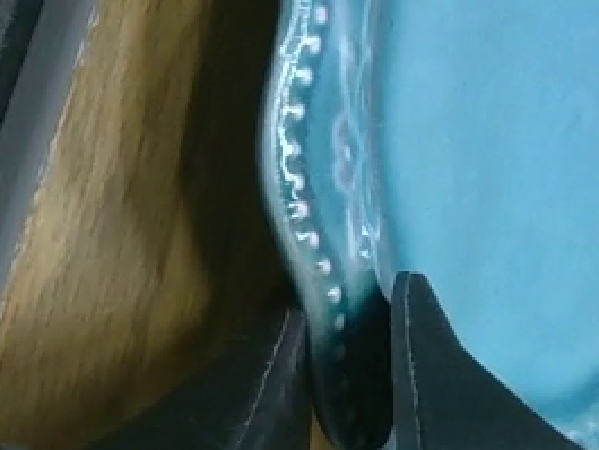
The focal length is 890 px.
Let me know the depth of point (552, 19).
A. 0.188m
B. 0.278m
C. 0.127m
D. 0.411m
A. 0.188m
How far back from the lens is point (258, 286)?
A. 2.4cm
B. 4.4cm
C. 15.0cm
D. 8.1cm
C. 15.0cm
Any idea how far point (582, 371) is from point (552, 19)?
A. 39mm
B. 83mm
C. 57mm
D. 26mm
B. 83mm
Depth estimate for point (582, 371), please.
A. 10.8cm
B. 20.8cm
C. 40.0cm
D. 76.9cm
B. 20.8cm
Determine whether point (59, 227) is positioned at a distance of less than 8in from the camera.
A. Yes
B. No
A. Yes
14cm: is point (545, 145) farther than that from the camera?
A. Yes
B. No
A. Yes
